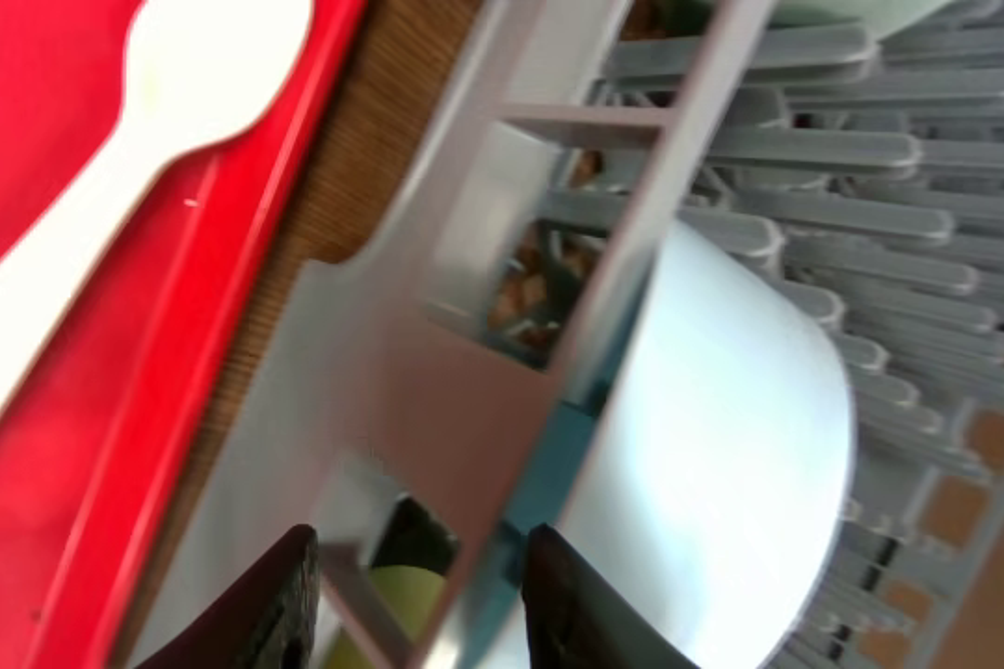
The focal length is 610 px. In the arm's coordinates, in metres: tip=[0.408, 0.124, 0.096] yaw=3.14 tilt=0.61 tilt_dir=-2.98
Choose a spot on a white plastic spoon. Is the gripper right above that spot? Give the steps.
White plastic spoon: at (73, 281)
Spot straight below the gripper: (223, 355)
Error right in the picture ≈ -0.035 m
Error up in the picture ≈ 0.029 m
Picture right, in the arm's axes = (cos(yaw), sin(yaw)) = (cos(3.14), sin(3.14)) = (-1.000, 0.002)
Picture up, in the arm's axes = (-sin(yaw), cos(yaw)) = (-0.002, -1.000)
Move = error right * picture right + error up * picture up = -0.035 * (-1.000, 0.002) + 0.029 * (-0.002, -1.000) = (0.035, -0.029) m
Goal = tip + move = (0.408, 0.124) + (0.035, -0.029) = (0.443, 0.095) m
Length of the move = sqrt(0.035^2 + (-0.029)^2) = 0.045 m
Lined up (within 0.02 m)? 0.045 >= 0.02, so no
